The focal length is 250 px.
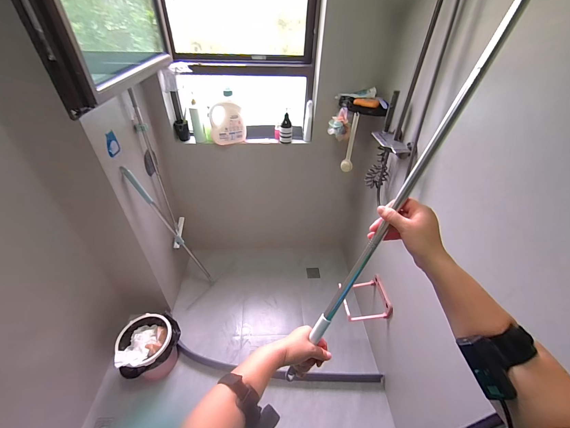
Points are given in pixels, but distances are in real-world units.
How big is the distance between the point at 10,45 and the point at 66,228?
2.168 feet

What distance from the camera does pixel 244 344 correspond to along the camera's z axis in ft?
5.021

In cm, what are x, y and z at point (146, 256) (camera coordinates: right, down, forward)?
(-73.9, 22.5, 133.4)

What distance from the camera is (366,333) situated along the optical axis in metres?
1.607

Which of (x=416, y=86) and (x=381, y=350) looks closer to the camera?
(x=416, y=86)

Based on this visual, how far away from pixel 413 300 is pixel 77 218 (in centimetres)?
150.0

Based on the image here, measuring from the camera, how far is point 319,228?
2.006m

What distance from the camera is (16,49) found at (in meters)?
0.841

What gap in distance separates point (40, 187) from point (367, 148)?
5.395 ft

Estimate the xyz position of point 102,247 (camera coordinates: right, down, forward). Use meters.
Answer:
(-0.879, 0.163, 1.205)

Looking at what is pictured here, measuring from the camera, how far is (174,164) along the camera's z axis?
1.630m

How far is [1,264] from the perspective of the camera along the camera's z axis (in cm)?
79.8

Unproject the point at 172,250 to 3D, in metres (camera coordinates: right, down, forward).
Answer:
(-0.731, 0.238, 1.634)

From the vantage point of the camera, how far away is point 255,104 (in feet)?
4.879

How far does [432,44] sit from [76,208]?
1.559m

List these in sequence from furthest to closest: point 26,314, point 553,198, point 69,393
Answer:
point 69,393 > point 26,314 > point 553,198

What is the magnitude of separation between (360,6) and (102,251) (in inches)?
67.76

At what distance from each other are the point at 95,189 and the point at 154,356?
0.838 metres

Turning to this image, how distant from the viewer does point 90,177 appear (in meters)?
1.021

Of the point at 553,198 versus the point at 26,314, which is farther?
the point at 26,314

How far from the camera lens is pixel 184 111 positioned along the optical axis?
1515 millimetres

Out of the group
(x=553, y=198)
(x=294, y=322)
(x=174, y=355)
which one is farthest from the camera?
(x=294, y=322)

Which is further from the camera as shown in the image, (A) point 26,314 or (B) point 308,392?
(B) point 308,392
